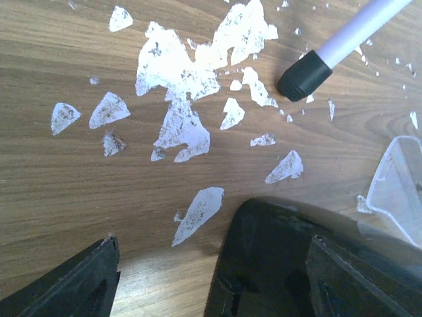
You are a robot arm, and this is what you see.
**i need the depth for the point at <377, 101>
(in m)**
About 0.22m.

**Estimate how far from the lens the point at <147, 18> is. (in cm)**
I'd estimate 11cm.

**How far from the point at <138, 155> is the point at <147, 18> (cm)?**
Estimated: 6cm.

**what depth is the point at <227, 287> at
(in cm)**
Roughly 12cm.

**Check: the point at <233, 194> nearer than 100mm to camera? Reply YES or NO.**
NO

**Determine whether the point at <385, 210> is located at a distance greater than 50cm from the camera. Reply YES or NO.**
NO

